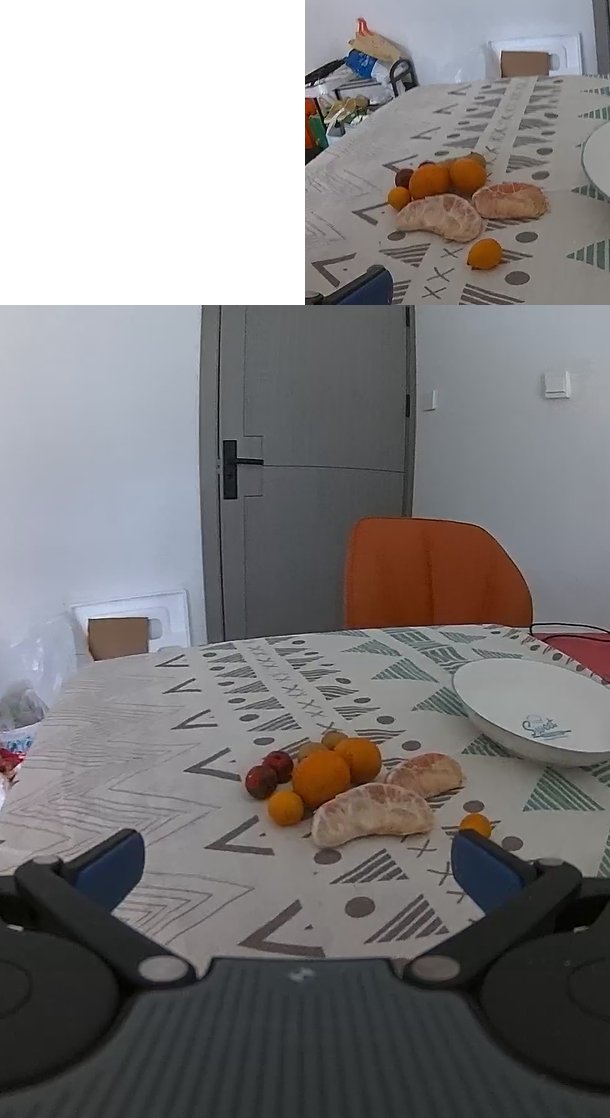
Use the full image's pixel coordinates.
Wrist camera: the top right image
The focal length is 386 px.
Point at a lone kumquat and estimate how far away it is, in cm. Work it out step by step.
Pixel: (485, 253)
Endpoints: (467, 254), (503, 254)
Size in the image = 503 - 467 = 36 px
Physical size ≈ 2.8 cm
Depth = focal length × physical size / size in the image = 386 × 2.8 / 36 = 30.0 cm
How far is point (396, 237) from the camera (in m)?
0.351
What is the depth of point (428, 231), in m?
0.350
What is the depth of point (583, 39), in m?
1.749
